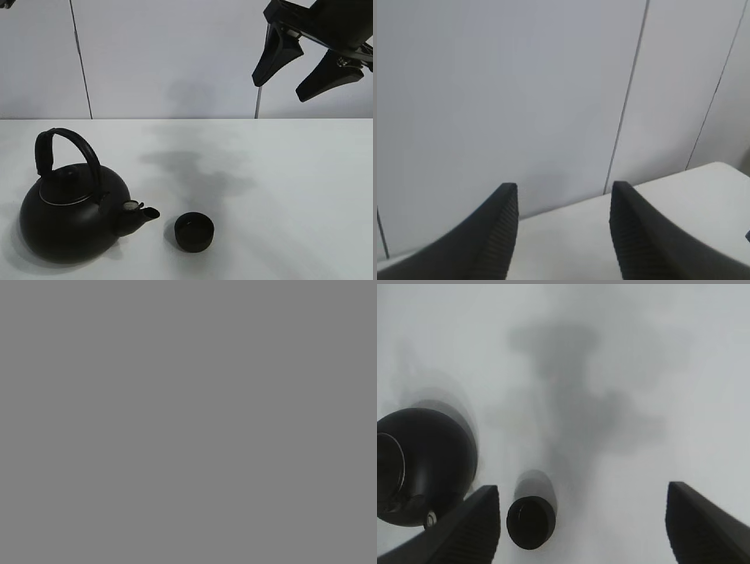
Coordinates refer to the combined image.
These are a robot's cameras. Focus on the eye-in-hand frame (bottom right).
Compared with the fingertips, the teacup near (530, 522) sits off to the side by 0.044 m left.
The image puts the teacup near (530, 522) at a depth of 0.340 m.
